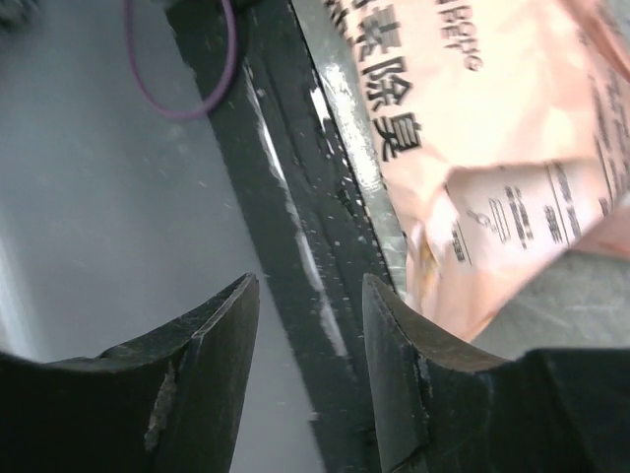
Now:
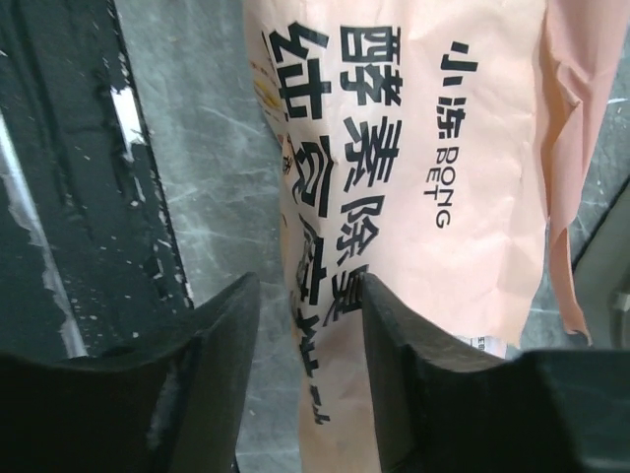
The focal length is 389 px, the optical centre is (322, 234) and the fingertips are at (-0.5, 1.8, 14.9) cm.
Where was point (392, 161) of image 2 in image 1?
[398, 31]
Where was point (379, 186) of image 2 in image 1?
[394, 51]
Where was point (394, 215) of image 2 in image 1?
[422, 69]
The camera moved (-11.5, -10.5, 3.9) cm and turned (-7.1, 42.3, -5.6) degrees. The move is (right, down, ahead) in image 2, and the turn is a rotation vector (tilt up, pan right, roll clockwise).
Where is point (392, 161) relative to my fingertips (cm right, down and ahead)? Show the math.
Same point in image 1: (398, 31)
Lens distortion: small
With the camera's turn undone = (398, 31) rotated by (7.1, -42.3, 5.6) degrees = (109, -75)
Parallax in x = 109 - 392 = -283 px
Pixels from centre = 109 - 322 = -213 px
Depth = (focal length * move right - pixels from centre * move ahead) / parallax = (389 * (-11.5) - (-213) * 3.9) / (-283) = (-4473.5 - (-830.7)) / (-283) = -3642.8 / (-283) = 12.9 cm
Right of the camera = (x - centre x) * depth / focal length = (392 - 322) * 12.9 / 389 = 2.3 cm
Down from the camera = (y - centre y) * depth / focal length = (161 - 234) * 12.9 / 389 = -2.4 cm
From the fingertips = (right, down, depth) - fingertips = (2.3, -2.4, 12.9) - (-0.5, 1.8, 14.9) = (2.8, -4.2, -2.0) cm
Would closing now pinch that exact spot? no
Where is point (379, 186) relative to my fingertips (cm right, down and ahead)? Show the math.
Same point in image 1: (394, 51)
Lens distortion: small
With the camera's turn undone = (394, 51) rotated by (7.1, -42.3, 5.6) degrees = (101, -52)
Parallax in x = 101 - 379 = -278 px
Pixels from centre = 101 - 322 = -221 px
Depth = (focal length * move right - pixels from centre * move ahead) / parallax = (389 * (-11.5) - (-221) * 3.9) / (-278) = (-4473.5 - (-861.9)) / (-278) = -3611.6 / (-278) = 13.0 cm
Right of the camera = (x - centre x) * depth / focal length = (379 - 322) * 13.0 / 389 = 1.9 cm
Down from the camera = (y - centre y) * depth / focal length = (186 - 234) * 13.0 / 389 = -1.6 cm
From the fingertips = (right, down, depth) - fingertips = (1.9, -1.6, 13.0) - (-0.5, 1.8, 14.9) = (2.4, -3.4, -1.9) cm
Would closing now pinch that exact spot? no
